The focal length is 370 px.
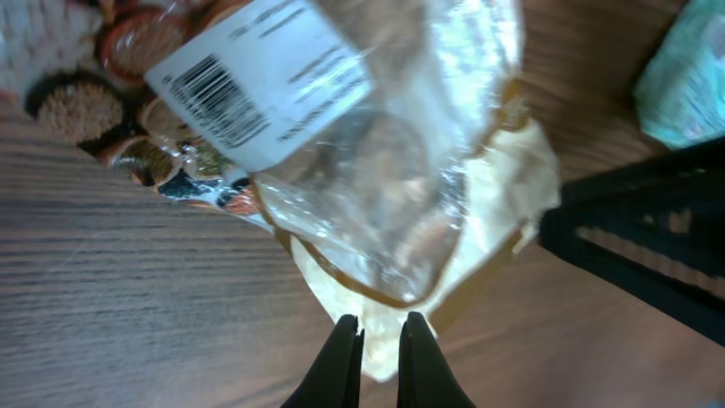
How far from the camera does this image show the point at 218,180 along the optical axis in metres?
0.11

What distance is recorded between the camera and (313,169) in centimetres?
13.7

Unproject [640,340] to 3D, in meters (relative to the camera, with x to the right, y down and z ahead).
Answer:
(0.290, 0.142, 0.382)

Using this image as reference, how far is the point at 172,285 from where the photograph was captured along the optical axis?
0.14m

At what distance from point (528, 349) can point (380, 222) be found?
20.5 centimetres

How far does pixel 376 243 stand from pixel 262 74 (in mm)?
81

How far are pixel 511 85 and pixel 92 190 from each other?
0.528ft

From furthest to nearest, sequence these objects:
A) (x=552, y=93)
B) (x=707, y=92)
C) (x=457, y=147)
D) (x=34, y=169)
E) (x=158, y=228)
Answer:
1. (x=707, y=92)
2. (x=552, y=93)
3. (x=457, y=147)
4. (x=158, y=228)
5. (x=34, y=169)

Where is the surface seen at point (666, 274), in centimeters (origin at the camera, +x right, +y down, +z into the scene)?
(10.4, 2.4, 12.5)

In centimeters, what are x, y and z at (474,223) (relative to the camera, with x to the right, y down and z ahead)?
(4.9, 0.8, 16.4)

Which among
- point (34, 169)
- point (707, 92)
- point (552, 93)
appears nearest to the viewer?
point (34, 169)

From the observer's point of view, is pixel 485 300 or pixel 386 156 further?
pixel 485 300

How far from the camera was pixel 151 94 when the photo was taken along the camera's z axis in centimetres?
9.1

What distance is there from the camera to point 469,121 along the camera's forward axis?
0.491 ft

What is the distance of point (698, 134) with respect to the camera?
0.23 meters

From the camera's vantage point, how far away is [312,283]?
0.16m

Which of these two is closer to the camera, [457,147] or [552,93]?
[457,147]

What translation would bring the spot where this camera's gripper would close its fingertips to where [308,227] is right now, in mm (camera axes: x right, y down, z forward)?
(-20, -25, 46)

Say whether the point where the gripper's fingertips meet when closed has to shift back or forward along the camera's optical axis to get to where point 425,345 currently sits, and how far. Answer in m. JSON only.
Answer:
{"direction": "back", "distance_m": 0.021}

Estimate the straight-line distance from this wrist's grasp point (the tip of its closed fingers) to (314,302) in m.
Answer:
0.08

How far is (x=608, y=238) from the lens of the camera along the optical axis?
0.445 ft

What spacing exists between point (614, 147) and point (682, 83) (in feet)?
0.16

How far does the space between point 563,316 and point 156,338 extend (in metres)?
0.28

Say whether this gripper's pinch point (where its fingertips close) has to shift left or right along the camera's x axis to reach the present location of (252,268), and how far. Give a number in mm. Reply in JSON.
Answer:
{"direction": "left", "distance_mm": 46}

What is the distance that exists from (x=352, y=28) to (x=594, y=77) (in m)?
0.16

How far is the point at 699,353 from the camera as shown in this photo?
0.49 metres

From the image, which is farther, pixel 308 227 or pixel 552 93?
pixel 552 93
